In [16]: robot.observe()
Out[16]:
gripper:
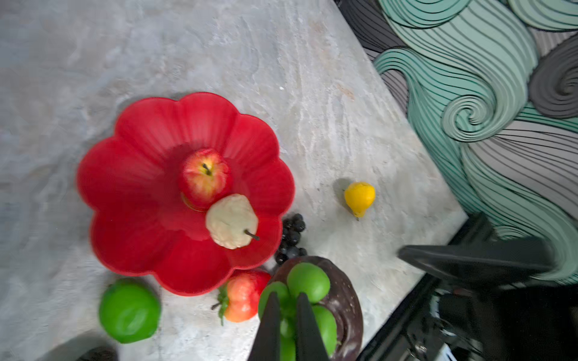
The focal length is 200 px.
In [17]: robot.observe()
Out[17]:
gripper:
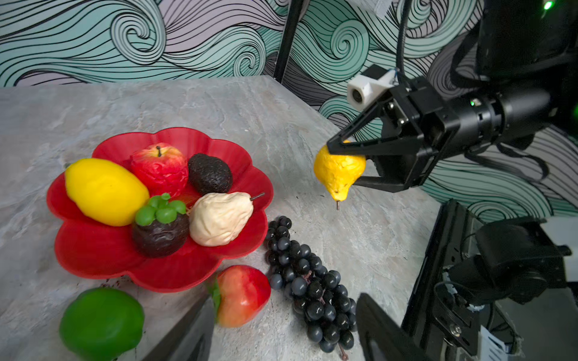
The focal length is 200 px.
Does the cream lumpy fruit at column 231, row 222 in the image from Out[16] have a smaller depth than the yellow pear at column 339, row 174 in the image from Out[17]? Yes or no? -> No
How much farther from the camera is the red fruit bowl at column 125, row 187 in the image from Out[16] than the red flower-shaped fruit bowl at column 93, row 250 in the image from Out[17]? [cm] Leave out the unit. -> 4.9
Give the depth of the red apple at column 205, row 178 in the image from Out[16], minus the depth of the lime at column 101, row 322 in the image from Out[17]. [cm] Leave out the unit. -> 8.0
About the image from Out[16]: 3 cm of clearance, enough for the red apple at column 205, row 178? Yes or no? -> No
